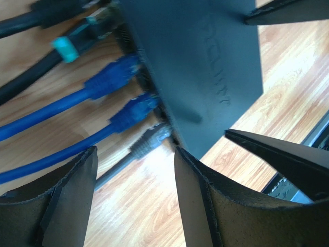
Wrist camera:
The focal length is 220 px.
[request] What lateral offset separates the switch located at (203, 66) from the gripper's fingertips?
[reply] right: 1.8 inches
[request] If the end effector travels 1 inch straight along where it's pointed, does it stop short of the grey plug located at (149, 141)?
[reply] nope
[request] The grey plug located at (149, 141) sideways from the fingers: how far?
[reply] right: 0.4 inches
